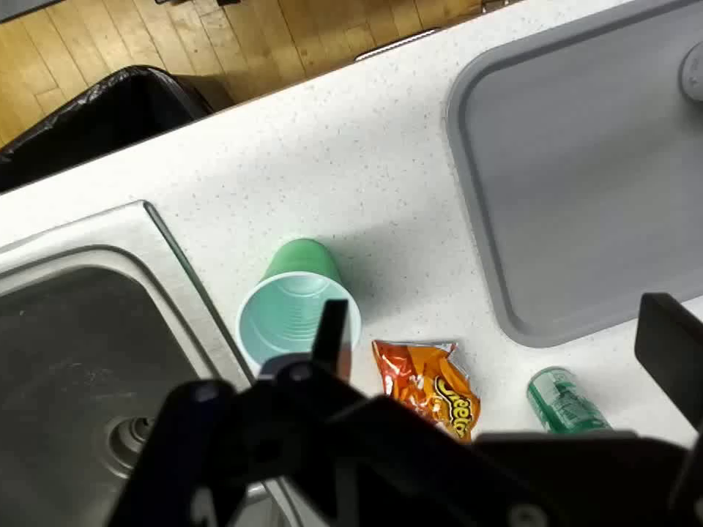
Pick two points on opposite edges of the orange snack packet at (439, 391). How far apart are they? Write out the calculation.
Physical size ≈ 8.6 cm
Edge pixels: (384, 390), (471, 392)
Apparent size = √((471 − 384)² + (392 − 390)²) = 87 px
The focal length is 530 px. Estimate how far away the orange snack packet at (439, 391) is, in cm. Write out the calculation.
Distance from the camera = focal length × physical size / apparent size = 530 × 8.6 / 87 = 52.4 cm
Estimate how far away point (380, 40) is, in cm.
126.7
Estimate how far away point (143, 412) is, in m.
0.68
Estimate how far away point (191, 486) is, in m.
0.08
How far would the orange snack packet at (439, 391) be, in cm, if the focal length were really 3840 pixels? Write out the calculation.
Distance from the camera = focal length × physical size / apparent size = 3840 × 8.6 / 87 = 379.6 cm
